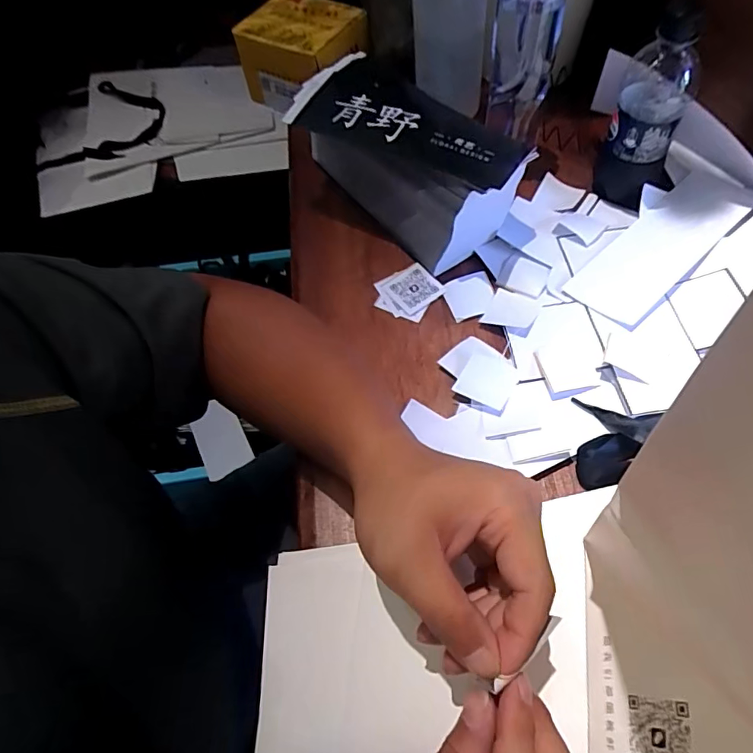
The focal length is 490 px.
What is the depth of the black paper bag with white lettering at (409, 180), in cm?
45.2
